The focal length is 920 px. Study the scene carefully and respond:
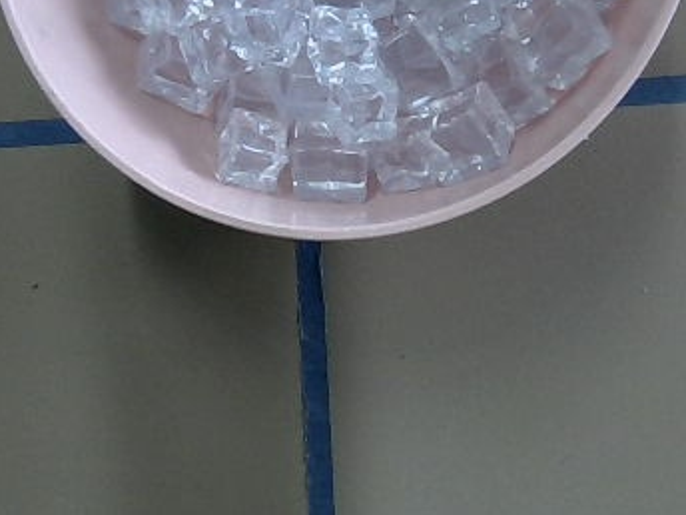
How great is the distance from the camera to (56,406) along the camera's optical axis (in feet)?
1.217

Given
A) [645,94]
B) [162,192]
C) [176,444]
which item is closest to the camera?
[162,192]

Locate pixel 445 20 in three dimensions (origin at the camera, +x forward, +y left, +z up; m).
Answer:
(0.289, -0.032, 0.075)

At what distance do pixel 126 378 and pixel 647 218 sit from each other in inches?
8.24

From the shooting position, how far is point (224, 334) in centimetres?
36.1

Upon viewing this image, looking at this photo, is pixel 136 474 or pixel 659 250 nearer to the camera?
pixel 659 250

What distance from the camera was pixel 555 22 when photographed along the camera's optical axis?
28.4 centimetres

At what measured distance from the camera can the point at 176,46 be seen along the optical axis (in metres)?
0.304

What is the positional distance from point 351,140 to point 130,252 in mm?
116

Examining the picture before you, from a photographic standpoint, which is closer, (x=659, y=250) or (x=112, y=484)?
(x=659, y=250)

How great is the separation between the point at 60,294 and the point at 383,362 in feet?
0.430

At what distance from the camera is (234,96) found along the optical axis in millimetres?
302

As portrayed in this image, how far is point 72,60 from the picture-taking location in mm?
285

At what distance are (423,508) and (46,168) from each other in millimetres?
198

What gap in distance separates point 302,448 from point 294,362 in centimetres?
3.3

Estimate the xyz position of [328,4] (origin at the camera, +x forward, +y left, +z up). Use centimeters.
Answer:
(29.1, 0.5, 8.0)

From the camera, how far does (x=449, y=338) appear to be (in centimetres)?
35.0

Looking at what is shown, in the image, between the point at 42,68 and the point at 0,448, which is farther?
the point at 0,448

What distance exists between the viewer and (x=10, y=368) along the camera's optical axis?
37.3 centimetres

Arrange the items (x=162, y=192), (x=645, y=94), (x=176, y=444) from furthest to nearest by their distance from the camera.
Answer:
(x=176, y=444)
(x=645, y=94)
(x=162, y=192)

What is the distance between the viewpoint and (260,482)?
1.182ft

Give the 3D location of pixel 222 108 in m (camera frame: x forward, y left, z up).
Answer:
(0.305, 0.040, 0.049)

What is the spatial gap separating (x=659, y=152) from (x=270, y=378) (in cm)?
17.0
